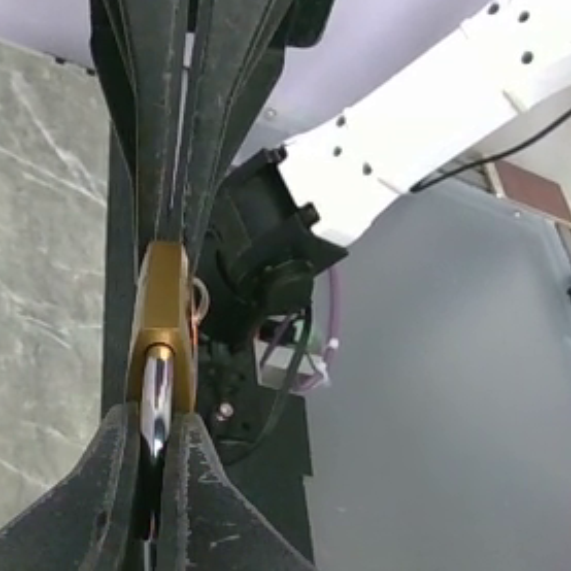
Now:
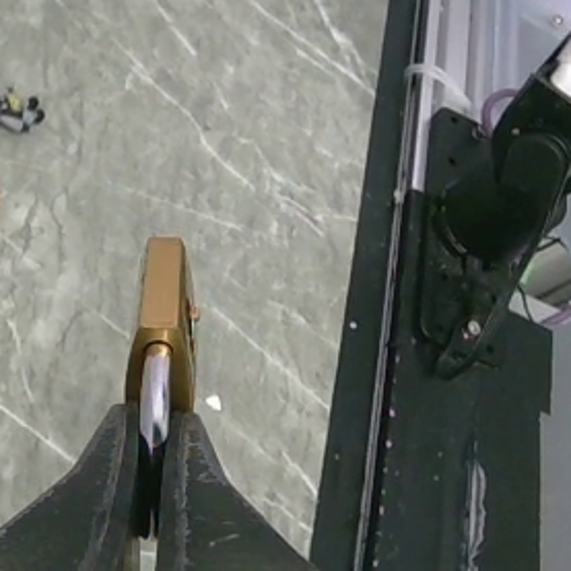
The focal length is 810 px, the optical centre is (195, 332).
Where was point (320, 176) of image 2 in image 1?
[60, 290]
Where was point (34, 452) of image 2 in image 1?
out of view
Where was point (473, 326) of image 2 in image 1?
[225, 408]
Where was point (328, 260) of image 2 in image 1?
[78, 370]
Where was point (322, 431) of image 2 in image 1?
hidden
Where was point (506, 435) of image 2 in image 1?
[273, 505]
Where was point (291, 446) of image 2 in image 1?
hidden
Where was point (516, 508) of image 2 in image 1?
out of view
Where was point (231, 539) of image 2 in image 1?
on the gripper
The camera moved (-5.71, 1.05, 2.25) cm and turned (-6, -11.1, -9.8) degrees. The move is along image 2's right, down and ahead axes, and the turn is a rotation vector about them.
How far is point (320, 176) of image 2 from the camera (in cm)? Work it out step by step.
Same point in image 1: (60, 290)
Lens distortion: small
With the camera's turn undone = (60, 290) rotated by (6, 11.1, 9.8) degrees = (233, 196)
Parallax in x = 233 - 320 = -87 px
Pixels from centre = 233 - 195 = 38 px
Depth = (focal length * move right - pixels from centre * move ahead) / parallax = (810 * (-5.71) - 38 * 2.25) / (-87) = (-4625.1 - 85.5) / (-87) = -4710.6 / (-87) = 54.1 cm
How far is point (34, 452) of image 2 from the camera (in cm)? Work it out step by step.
Same point in image 1: out of view, so can't triangulate
Estimated depth ≈ 40.4 cm
